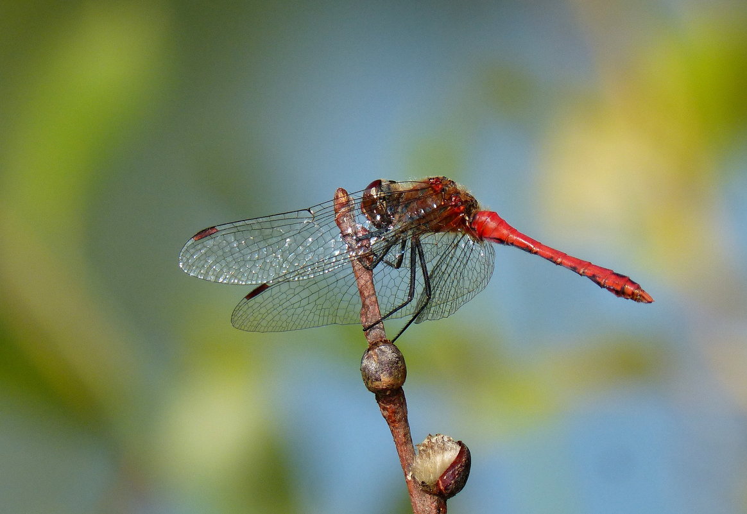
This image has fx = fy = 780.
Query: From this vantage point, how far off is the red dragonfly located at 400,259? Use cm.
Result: The camera is separated from the red dragonfly located at 400,259 by 8.9 cm.
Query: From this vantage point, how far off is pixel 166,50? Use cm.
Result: The camera is separated from pixel 166,50 by 8.8 cm.
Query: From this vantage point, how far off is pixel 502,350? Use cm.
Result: The camera is separated from pixel 502,350 by 8.9 cm.
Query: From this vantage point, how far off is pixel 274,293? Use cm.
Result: The camera is separated from pixel 274,293 by 8.3 cm.
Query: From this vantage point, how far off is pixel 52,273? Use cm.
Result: The camera is separated from pixel 52,273 by 8.2 cm.
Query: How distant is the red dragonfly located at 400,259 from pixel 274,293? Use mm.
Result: Between pixel 274,293 and the red dragonfly located at 400,259, the distance is 15 mm.
